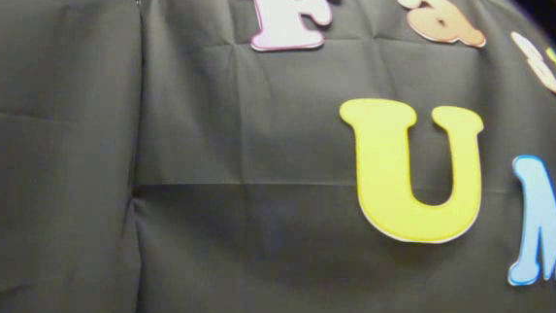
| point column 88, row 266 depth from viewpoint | 586 millimeters |
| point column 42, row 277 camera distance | 457 millimeters |
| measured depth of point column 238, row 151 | 743 millimeters |
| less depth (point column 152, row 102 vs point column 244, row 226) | point column 244, row 226 |
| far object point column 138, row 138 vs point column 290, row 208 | point column 138, row 138 |
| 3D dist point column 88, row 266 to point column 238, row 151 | 488 millimeters |
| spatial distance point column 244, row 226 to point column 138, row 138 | 416 millimeters |
